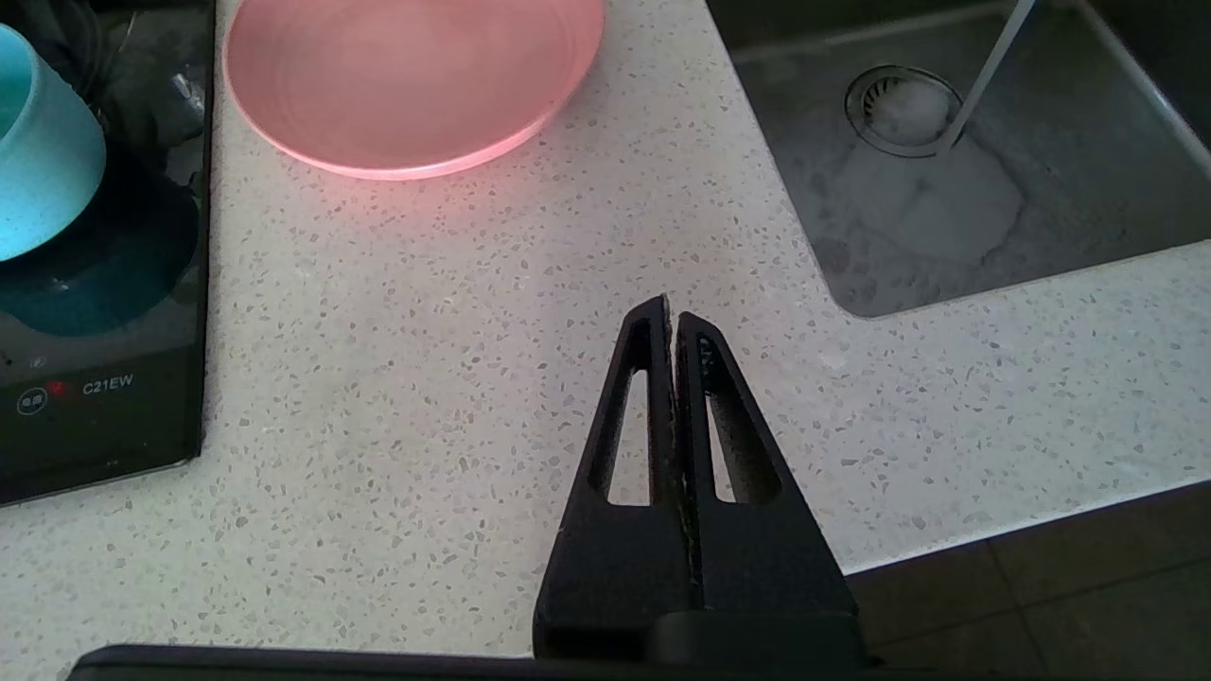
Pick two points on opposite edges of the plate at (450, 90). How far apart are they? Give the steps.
True span ≈ 17.4 cm
Endpoints: (229, 90), (575, 90)
Span in the image = 575 - 229 = 346 px
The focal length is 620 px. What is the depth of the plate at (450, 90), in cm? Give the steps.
Distance from the camera = focal length · true span / span in the image = 620 · 17.4 / 346 = 31.2 cm
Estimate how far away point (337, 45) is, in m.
0.354
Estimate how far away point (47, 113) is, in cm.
28.7
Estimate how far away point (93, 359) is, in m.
0.282
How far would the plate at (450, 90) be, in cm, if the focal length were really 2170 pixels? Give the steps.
Distance from the camera = focal length · true span / span in the image = 2170 · 17.4 / 346 = 109.1 cm
